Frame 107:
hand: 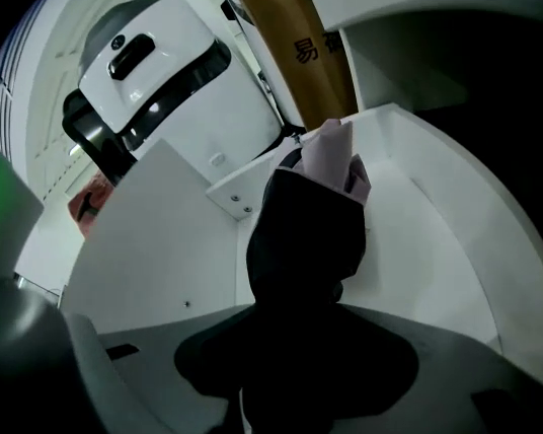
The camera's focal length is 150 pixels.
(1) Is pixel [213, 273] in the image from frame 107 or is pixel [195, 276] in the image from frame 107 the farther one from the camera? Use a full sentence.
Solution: As for pixel [213, 273] in the image from frame 107 and pixel [195, 276] in the image from frame 107, the farther away is pixel [213, 273] in the image from frame 107.
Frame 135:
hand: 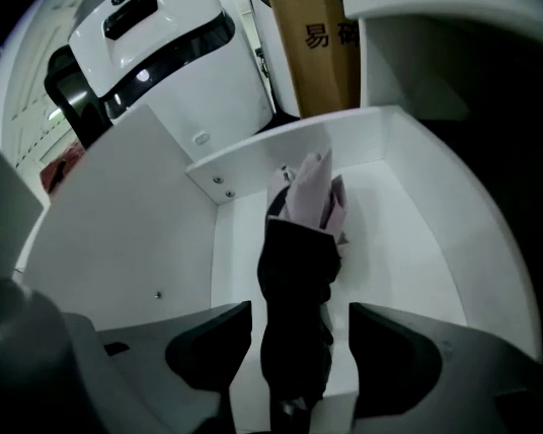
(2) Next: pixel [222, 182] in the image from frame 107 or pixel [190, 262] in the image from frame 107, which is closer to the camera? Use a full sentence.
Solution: From the camera's viewpoint, the closer of pixel [222, 182] in the image from frame 107 and pixel [190, 262] in the image from frame 107 is pixel [190, 262] in the image from frame 107.
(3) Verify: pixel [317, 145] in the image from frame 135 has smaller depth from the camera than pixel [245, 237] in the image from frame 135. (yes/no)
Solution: Yes.
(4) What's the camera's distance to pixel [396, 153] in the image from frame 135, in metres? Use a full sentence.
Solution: Relative to the camera, pixel [396, 153] in the image from frame 135 sits at a depth of 0.161m.
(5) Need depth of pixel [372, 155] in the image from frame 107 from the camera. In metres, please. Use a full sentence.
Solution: In camera coordinates, pixel [372, 155] in the image from frame 107 has a depth of 0.203m.
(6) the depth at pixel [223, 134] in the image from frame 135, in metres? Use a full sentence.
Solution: Pixel [223, 134] in the image from frame 135 sits 0.579m from the camera.
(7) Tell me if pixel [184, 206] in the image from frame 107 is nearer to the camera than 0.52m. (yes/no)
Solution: Yes.
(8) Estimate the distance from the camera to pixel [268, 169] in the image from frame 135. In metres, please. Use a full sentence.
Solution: Judging by eye, pixel [268, 169] in the image from frame 135 is 0.232m from the camera.
